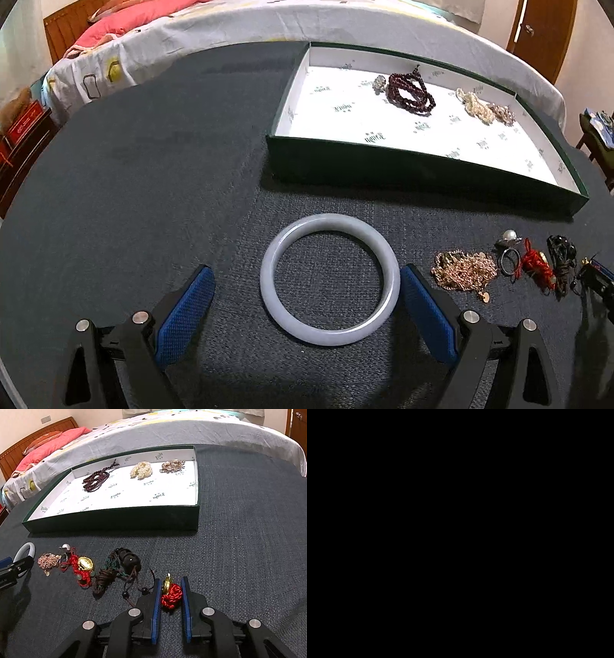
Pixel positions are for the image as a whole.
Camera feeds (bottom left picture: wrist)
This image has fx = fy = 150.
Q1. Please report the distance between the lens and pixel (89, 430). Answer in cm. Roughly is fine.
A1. 132 cm

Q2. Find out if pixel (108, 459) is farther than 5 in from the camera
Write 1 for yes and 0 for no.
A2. 1

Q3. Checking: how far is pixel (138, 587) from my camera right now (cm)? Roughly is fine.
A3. 13 cm

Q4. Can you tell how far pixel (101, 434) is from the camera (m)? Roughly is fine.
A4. 0.67 m

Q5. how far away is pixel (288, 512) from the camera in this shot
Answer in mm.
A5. 152 mm

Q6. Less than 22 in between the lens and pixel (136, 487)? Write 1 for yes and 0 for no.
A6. 1

